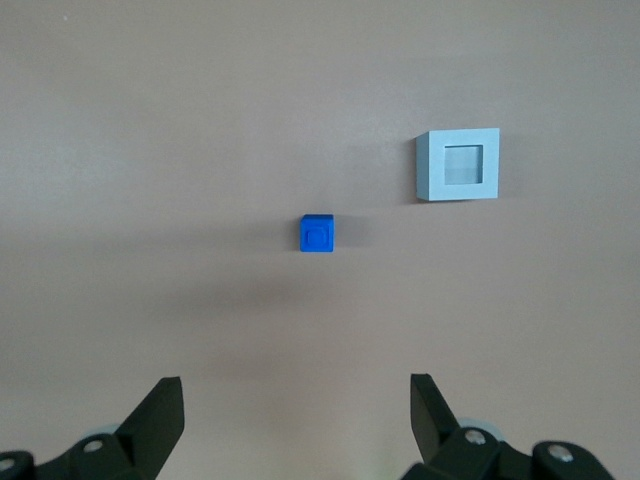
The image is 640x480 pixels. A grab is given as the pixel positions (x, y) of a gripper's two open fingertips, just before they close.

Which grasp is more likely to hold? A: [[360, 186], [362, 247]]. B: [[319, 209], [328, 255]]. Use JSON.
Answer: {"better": "B", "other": "misses"}

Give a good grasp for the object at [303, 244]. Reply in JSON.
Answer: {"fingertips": [[294, 233], [340, 233]]}

